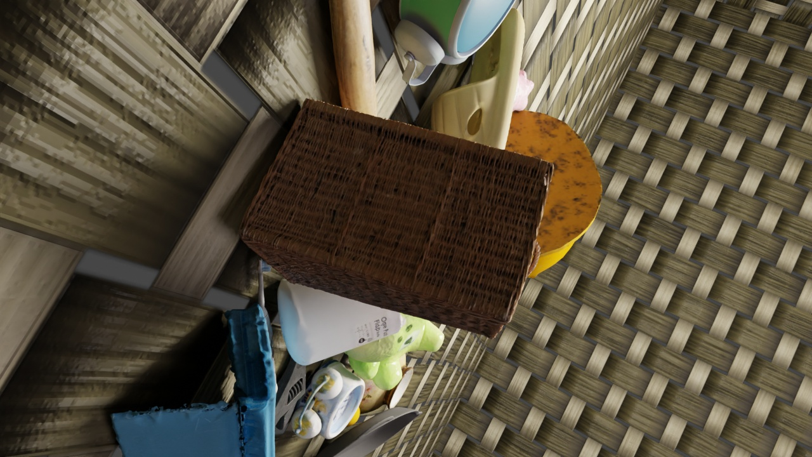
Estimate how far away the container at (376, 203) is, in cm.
43.2
